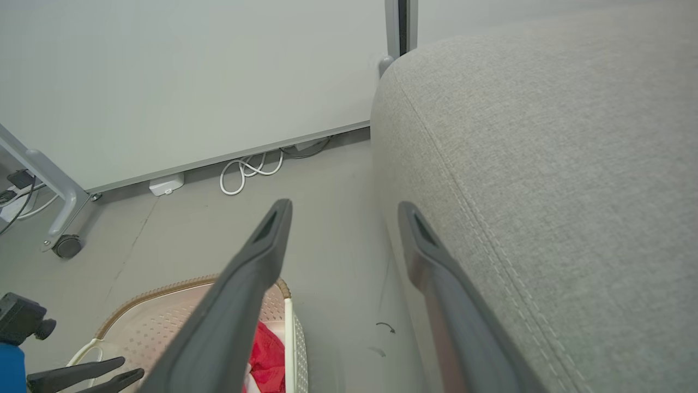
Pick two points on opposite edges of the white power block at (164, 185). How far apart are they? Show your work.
True size ≈ 9.9 cm
Opposite edges: (149, 189), (183, 181)
Size in the image = √((183 - 149)² + (189 - 181)²) = 35 px
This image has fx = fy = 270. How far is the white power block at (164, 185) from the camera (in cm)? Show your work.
Depth = focal length × true size / size in the image = 270 × 9.9 / 35 = 76.4 cm
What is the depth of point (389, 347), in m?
0.425
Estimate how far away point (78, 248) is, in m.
0.700
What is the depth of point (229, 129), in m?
0.707
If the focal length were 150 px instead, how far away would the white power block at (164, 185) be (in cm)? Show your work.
Depth = focal length × true size / size in the image = 150 × 9.9 / 35 = 42.4 cm
